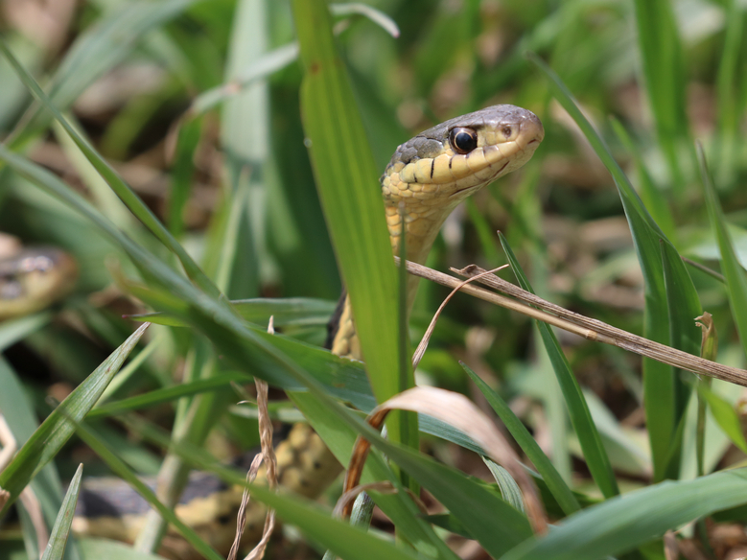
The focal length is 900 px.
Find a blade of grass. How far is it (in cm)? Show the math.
Pixel: (654, 294)
Opposite edges: (539, 58), (677, 467)
Size in pixels = sqrt((677 - 539)^2 + (467 - 58)^2) = 432 px
Physical size ≈ 6.1 cm
Depth = focal length * physical size / size in pixels = 900 * 6.1 / 432 = 12.7 cm
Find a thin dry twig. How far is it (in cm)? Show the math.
Pixel: (436, 316)
Opposite edges: (413, 367), (502, 265)
Size in pixels = sqrt((502 - 413)^2 + (367 - 265)^2) = 135 px
Physical size ≈ 1.8 cm
Depth = focal length * physical size / size in pixels = 900 * 1.8 / 135 = 12.0 cm
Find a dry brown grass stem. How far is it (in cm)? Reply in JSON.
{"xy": [652, 350], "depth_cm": 12.1}
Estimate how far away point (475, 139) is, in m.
0.15
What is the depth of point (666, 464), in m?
0.13
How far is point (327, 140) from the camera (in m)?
0.10
